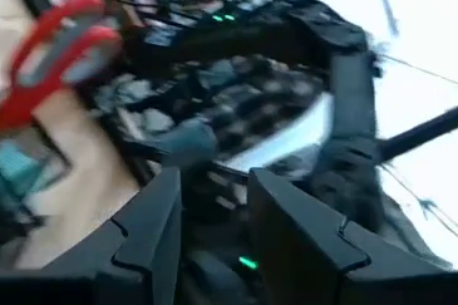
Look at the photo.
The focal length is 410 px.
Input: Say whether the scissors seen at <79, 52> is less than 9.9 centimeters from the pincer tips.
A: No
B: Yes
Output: A
